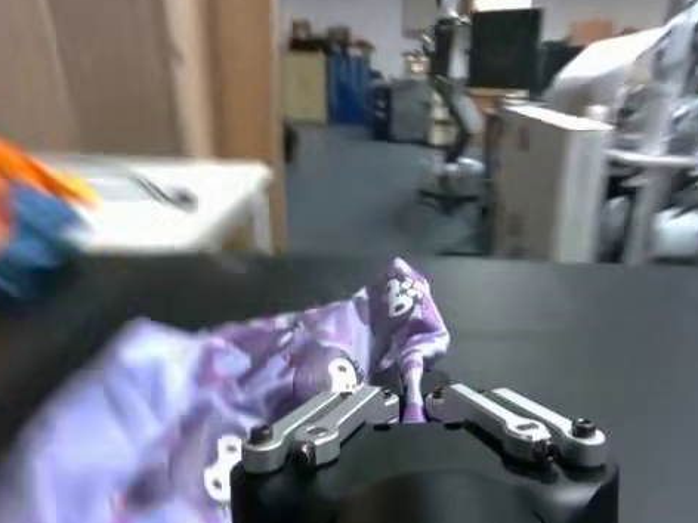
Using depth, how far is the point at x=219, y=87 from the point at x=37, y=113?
~2.3 feet
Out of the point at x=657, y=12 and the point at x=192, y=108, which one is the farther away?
The point at x=657, y=12
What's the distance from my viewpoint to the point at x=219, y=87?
~7.3 feet
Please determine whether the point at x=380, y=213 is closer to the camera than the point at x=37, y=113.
No
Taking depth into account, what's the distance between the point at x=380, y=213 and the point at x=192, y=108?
~6.0 feet
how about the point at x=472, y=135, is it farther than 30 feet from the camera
No
